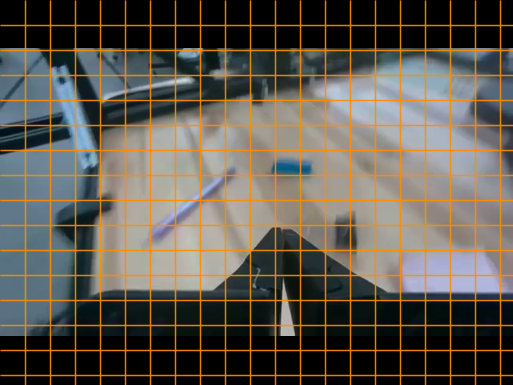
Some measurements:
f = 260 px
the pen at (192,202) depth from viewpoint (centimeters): 29.9
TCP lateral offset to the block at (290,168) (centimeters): 3.1 right
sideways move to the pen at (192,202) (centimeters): 8.5 left
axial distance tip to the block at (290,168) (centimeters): 22.7
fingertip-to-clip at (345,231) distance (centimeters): 16.0
